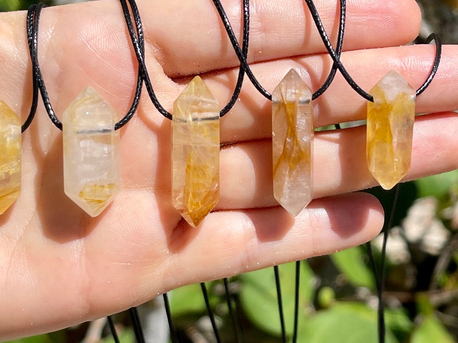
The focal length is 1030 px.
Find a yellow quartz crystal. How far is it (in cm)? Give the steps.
Location: (196, 151)
Endpoints: (194, 226), (198, 76)
Span in the image = sqrt((198 - 194)^2 + (226 - 76)^2) = 150 px
Actual span: about 3.6 cm
Depth = focal length * actual span / span in the image = 1030 * 3.6 / 150 = 24.7 cm
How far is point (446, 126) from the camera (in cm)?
26.7
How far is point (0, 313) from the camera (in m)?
0.26
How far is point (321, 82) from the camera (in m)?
0.27
